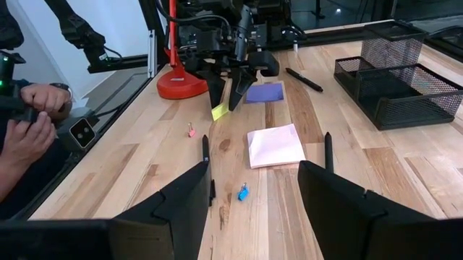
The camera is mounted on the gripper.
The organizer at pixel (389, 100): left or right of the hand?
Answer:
Right
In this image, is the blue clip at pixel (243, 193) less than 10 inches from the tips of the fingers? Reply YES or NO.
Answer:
YES
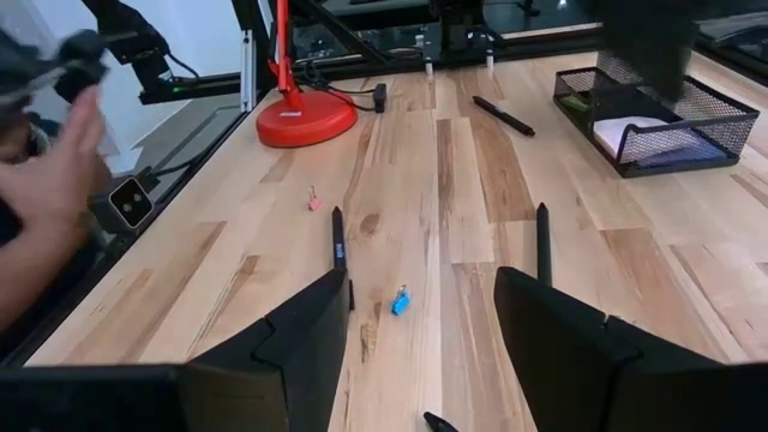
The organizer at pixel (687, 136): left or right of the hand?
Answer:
Right
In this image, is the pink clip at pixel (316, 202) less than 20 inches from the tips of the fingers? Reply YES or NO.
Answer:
YES
